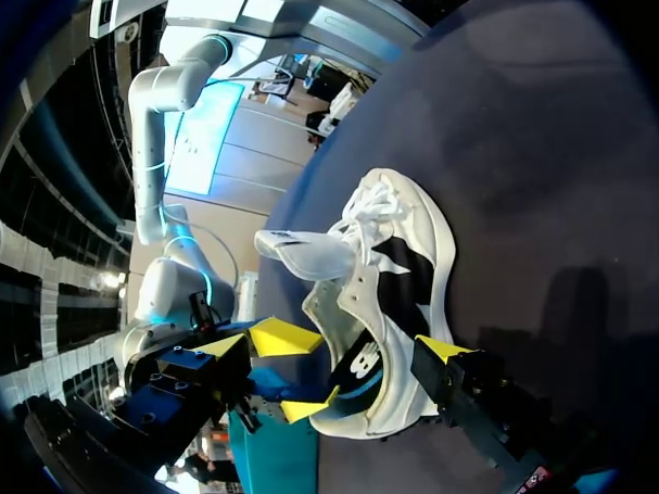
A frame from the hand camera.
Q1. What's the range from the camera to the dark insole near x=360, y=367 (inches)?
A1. 6.6 in

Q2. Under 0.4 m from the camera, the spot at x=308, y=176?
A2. no

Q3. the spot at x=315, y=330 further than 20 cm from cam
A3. yes

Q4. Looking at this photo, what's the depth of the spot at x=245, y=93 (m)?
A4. 2.531 m

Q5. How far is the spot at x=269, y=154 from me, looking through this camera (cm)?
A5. 250.0 cm

